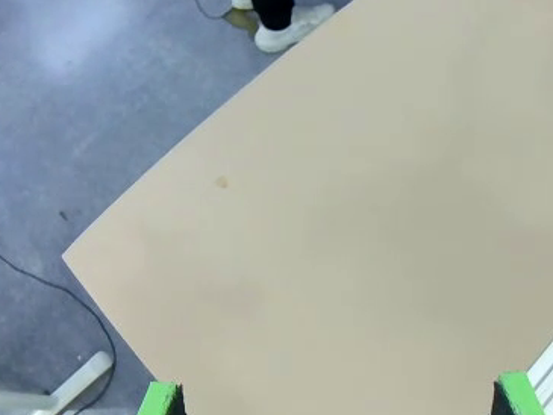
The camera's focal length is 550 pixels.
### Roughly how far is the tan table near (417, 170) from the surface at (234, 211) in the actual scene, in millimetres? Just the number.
273

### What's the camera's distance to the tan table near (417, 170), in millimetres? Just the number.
779

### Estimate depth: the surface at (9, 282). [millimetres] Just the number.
1829

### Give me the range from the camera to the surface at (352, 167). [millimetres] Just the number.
796

